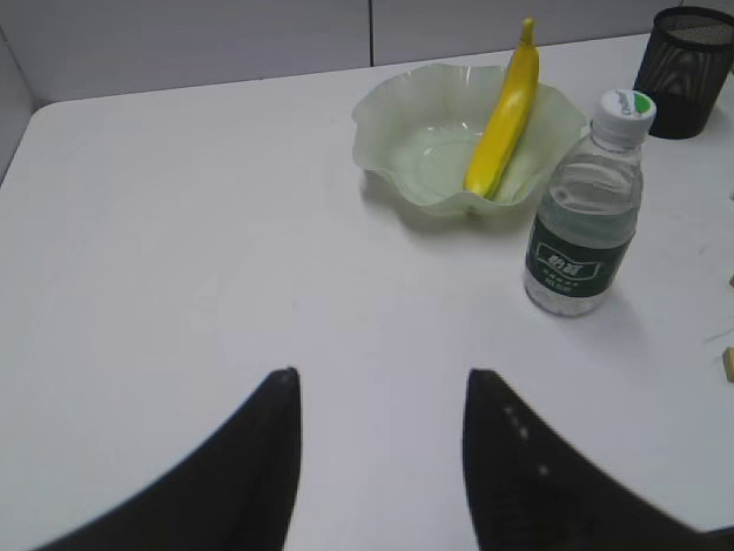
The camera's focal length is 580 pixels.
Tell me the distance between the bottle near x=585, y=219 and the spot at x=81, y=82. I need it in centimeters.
About 58 cm
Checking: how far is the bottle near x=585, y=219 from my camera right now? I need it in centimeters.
About 37 cm
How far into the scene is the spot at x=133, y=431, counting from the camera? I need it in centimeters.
About 39 cm
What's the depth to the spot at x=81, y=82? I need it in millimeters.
About 657 mm
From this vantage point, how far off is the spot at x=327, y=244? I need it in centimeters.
About 50 cm
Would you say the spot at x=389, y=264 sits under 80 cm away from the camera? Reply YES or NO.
YES
